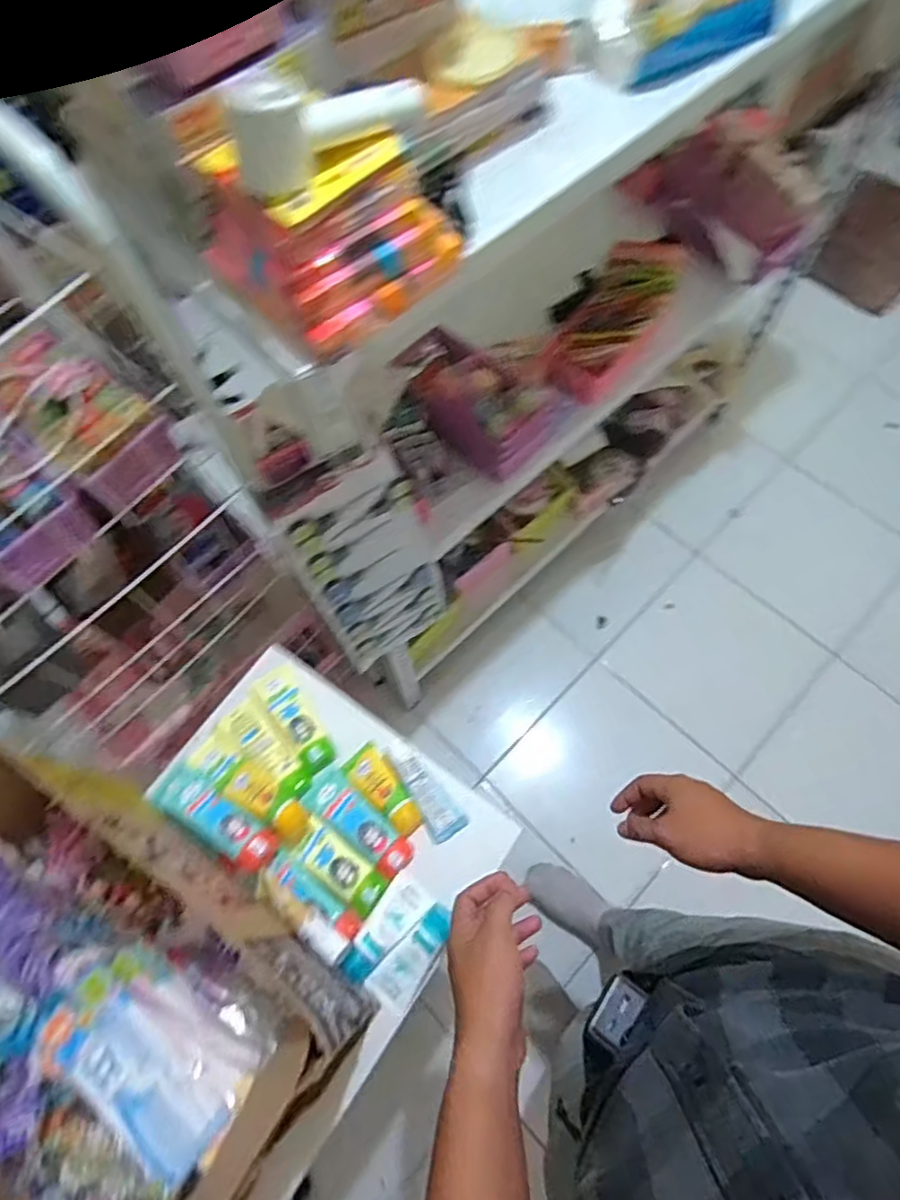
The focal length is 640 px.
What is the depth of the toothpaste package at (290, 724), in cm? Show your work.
Endpoints: (266, 679), (325, 768)
True size ≈ 13.2 cm
Apparent size = √((325 − 266)² + (768 − 679)²) = 107 px
Depth = focal length × true size ÷ apparent size = 640 × 13.2 ÷ 107 = 79.0 cm
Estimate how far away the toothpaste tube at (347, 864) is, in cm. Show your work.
Endpoints: (304, 836), (377, 903)
True size ≈ 11.1 cm
Apparent size = √((377 − 304)² + (903 − 836)²) = 99 px
Depth = focal length × true size ÷ apparent size = 640 × 11.1 ÷ 99 = 71.8 cm
